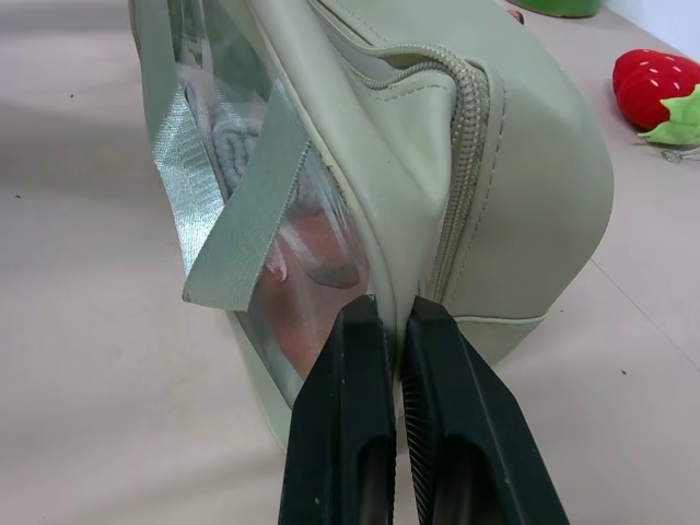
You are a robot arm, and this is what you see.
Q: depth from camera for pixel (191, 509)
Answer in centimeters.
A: Somewhere near 16.2cm.
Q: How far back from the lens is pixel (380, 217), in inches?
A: About 3.2in.
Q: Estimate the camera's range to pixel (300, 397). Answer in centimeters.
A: It's roughly 6.8cm from the lens.
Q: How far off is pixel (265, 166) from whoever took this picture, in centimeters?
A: About 10.8cm from the camera.
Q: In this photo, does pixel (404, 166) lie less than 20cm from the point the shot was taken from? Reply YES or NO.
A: YES
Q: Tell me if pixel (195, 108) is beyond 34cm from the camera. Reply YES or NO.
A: NO
